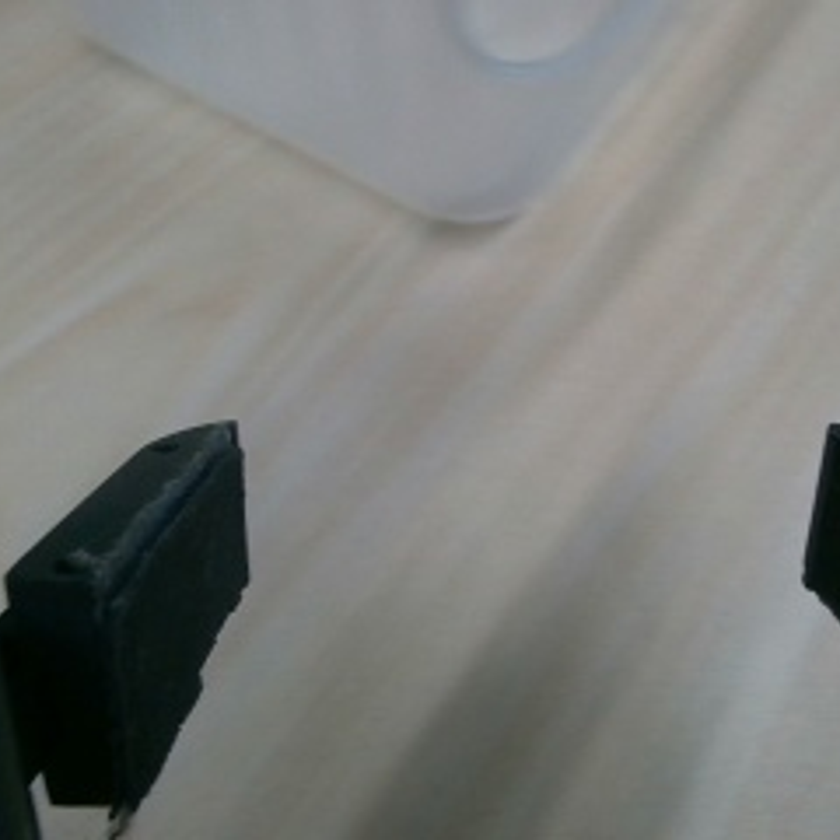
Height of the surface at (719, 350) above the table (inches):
0
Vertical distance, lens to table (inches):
5
